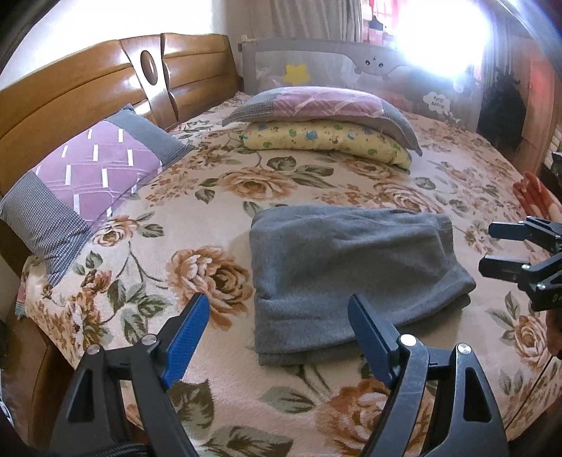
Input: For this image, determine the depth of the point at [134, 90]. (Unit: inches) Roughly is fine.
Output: The point at [134, 90] sits about 23 in away.
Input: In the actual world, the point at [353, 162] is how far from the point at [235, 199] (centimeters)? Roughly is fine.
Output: 35 cm or so.
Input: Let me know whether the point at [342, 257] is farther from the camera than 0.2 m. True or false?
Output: true
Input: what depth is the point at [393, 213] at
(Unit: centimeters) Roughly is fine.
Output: I'd say 31 cm.
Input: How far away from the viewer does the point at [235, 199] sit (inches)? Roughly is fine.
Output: The depth is 18 in.
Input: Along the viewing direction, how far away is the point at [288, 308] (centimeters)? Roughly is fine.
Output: Estimated at 23 cm.
